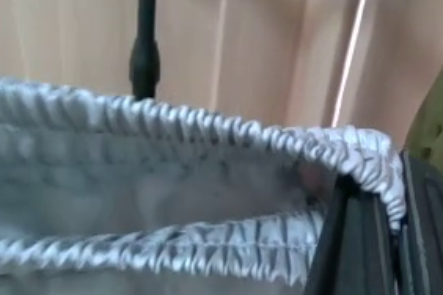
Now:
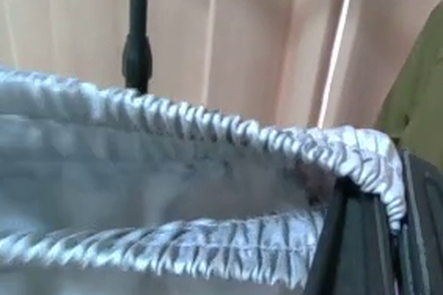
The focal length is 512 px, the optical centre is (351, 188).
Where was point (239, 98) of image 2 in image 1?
[249, 103]
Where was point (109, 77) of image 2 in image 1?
[115, 83]
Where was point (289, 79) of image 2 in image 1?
[301, 86]
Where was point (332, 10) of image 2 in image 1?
[346, 14]
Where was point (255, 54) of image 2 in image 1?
[265, 60]
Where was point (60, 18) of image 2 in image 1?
[68, 22]
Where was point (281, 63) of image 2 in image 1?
[293, 70]
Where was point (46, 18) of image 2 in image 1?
[54, 22]
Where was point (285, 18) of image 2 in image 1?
[297, 23]
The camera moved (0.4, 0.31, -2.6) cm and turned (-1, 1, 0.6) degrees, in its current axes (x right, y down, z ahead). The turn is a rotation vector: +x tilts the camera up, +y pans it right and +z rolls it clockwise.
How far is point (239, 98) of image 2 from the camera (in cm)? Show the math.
Same point in image 1: (249, 103)
Lens distortion: small
Without the rotation = (249, 103) rotated by (1, -1, -0.6) degrees = (238, 95)
Parallax in y = 95 - 98 = -3 px, too small to triangulate
Depth ≈ 77.3 cm
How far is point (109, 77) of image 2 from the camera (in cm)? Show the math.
Same point in image 1: (115, 83)
Lens distortion: small
Without the rotation = (115, 83) rotated by (1, -1, -0.6) degrees = (102, 75)
Parallax in x = 102 - 109 = -7 px, too small to triangulate
Depth ≈ 85.0 cm
